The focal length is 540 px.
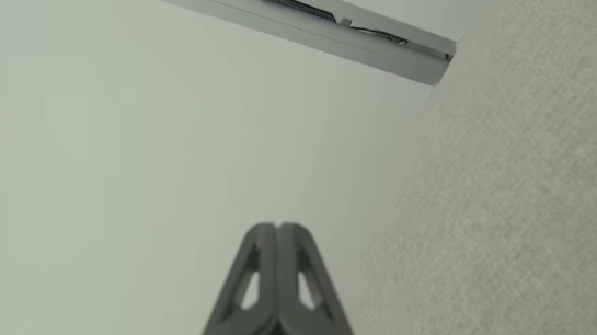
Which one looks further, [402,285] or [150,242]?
[150,242]

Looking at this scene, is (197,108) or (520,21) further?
(197,108)

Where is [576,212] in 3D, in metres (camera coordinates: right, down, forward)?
(0.109, 0.018, 0.213)

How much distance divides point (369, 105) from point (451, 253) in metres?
0.463

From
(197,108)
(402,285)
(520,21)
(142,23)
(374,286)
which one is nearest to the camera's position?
(520,21)

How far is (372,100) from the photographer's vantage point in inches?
28.83

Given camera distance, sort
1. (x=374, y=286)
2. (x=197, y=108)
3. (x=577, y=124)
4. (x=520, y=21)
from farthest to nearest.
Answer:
(x=197, y=108) > (x=374, y=286) > (x=520, y=21) > (x=577, y=124)

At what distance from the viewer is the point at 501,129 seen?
0.288 metres

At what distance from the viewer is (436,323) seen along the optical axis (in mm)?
286

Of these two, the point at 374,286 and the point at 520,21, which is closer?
the point at 520,21

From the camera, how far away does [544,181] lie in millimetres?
237

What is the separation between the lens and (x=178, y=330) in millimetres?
965

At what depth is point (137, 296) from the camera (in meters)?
0.916

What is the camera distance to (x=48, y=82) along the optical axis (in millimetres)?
709

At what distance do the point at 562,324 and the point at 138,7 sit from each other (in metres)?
0.605

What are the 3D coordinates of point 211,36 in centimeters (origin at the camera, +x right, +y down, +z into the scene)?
(-11.0, -16.4, 68.4)

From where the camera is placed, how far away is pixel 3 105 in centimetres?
72.6

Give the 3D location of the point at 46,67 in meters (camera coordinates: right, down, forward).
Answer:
(-0.330, -0.131, 0.700)

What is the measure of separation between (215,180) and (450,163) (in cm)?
50.9

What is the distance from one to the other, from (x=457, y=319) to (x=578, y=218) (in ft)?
0.283

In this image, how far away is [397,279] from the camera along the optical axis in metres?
0.352

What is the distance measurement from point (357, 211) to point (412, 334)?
521 millimetres

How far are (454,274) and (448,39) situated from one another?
47.7 cm
